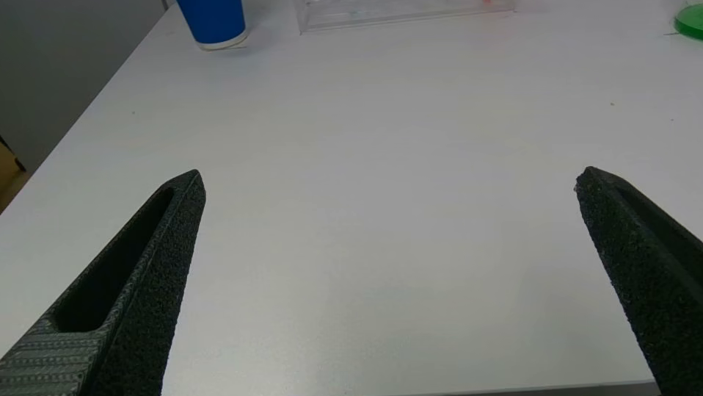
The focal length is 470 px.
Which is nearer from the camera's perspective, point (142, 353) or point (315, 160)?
point (142, 353)

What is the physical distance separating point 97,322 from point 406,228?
0.713ft

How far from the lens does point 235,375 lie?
232 mm

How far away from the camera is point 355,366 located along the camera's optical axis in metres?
0.226

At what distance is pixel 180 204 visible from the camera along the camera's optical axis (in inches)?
4.19

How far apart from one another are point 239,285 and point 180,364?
5.2 cm

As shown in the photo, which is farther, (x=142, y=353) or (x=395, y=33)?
(x=395, y=33)

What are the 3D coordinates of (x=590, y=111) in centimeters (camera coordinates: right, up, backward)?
(17.7, 6.4, -34.6)

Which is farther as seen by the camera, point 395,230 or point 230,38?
point 230,38

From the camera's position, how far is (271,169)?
34.6 cm

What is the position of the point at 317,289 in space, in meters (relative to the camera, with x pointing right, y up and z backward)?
(-0.019, -0.050, -0.262)

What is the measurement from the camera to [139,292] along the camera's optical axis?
86mm

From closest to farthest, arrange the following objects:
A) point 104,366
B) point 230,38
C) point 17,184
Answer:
point 104,366
point 230,38
point 17,184

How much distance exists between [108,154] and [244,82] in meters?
0.137

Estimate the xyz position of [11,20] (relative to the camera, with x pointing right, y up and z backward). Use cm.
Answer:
(-55.1, 28.7, -76.8)

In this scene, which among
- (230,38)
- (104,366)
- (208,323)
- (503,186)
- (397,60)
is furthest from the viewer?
(230,38)

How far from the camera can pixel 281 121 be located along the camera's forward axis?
0.391 m

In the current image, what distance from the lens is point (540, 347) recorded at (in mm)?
220

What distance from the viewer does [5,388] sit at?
0.223 ft

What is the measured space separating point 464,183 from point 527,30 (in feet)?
0.749

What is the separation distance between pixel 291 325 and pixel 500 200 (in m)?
0.147

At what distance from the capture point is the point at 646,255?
0.092 metres

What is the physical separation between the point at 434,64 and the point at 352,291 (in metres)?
0.250
